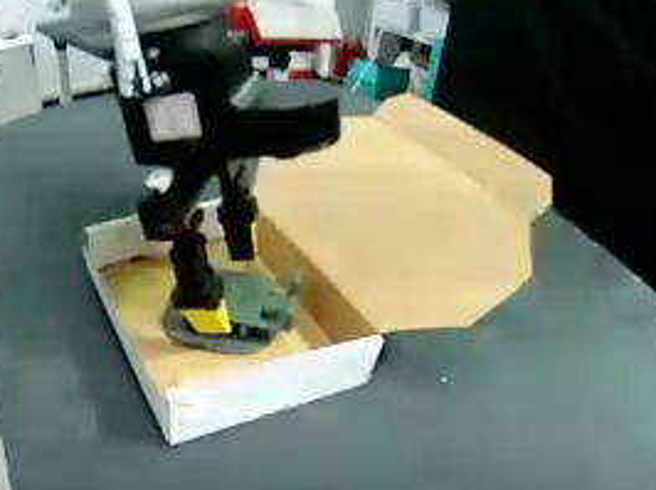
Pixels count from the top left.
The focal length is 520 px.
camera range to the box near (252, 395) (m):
0.283
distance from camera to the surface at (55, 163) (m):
0.586
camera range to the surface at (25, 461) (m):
0.238
